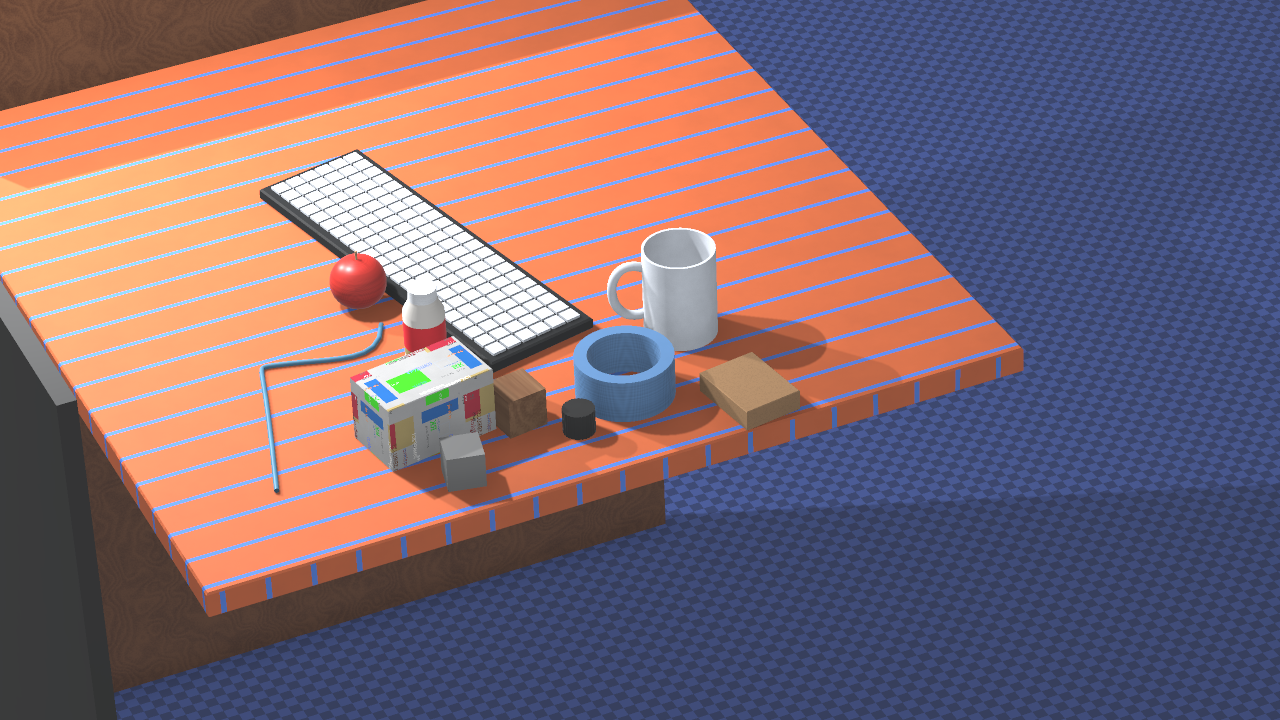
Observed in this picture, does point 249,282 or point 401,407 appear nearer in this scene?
point 401,407

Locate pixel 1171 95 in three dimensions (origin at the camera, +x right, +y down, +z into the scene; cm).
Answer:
(78.5, -39.1, 671.2)

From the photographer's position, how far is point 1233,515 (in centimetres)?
586.4

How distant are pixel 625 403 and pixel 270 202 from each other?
1.872ft

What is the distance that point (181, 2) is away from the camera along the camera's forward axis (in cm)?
516.0

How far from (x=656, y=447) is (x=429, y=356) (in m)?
0.246

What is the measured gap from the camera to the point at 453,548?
5.755 m

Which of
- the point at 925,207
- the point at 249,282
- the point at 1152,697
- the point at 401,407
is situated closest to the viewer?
the point at 401,407

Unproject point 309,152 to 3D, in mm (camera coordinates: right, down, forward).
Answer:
(-367, -230, 5038)

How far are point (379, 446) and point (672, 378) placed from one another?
0.308 m

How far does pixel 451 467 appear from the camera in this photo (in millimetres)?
4493

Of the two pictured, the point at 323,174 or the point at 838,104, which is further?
the point at 838,104

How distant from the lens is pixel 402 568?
18.818 ft

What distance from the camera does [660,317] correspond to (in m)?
4.681

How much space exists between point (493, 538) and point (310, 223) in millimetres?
972

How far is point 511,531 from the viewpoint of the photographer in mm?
5782

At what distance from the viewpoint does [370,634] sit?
225.12 inches

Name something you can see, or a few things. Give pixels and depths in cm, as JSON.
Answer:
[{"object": "mug", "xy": [675, 287], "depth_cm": 465.2}]
